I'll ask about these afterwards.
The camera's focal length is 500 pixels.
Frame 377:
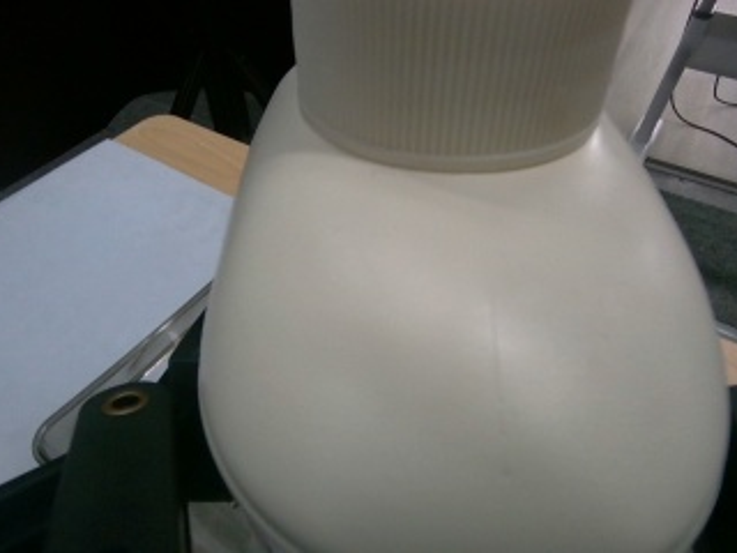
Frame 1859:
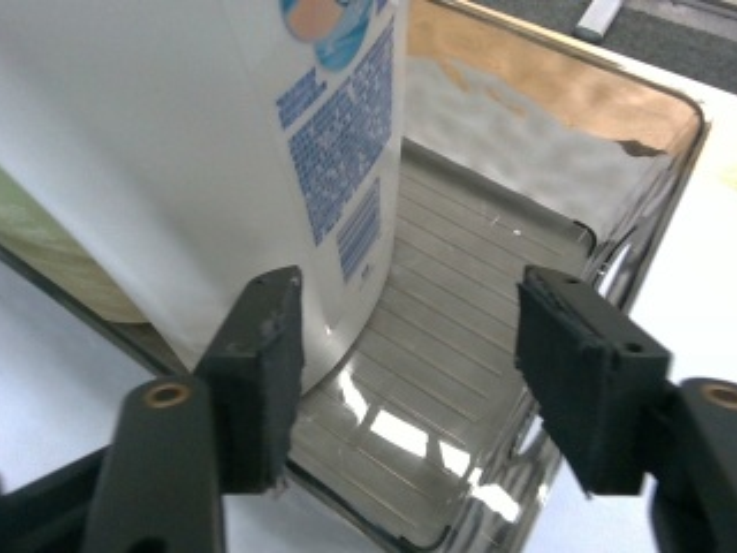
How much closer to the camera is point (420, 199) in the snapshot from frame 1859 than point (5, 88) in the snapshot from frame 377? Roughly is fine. 95 centimetres.
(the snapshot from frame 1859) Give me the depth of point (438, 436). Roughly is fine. 18 centimetres.
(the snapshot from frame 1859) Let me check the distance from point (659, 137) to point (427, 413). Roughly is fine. 12 centimetres.
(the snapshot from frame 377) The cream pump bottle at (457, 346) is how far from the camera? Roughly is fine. 6 centimetres.
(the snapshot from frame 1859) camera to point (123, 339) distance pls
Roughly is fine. 18 centimetres.
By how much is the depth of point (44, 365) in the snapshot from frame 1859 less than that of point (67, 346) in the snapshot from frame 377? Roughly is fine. 11 centimetres.
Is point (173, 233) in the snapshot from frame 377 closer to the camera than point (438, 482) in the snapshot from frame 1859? No.
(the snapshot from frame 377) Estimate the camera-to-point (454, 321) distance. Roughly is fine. 6 centimetres.
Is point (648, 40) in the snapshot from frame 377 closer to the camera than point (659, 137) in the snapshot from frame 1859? No.
